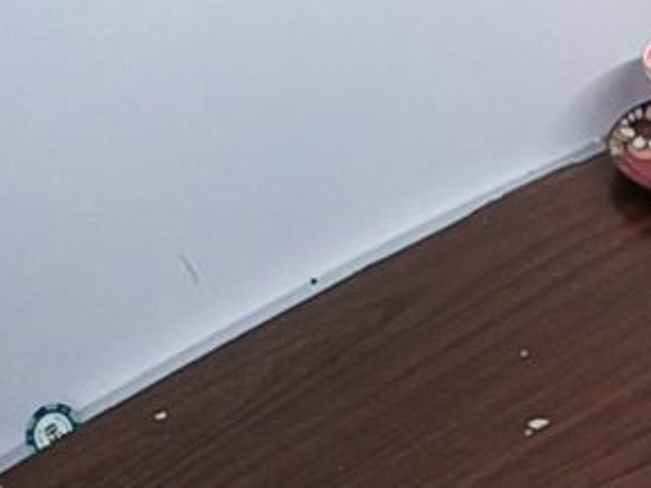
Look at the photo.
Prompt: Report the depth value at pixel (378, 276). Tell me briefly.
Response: Pixel (378, 276) lies at roughly 0.461 m from the camera.

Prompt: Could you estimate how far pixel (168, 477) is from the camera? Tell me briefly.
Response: The camera sees pixel (168, 477) at a depth of 0.379 m.

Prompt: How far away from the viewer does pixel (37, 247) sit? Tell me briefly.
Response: Relative to the camera, pixel (37, 247) sits at a depth of 0.426 m.

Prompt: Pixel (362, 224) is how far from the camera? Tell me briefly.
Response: The distance from the camera to pixel (362, 224) is 0.495 m.

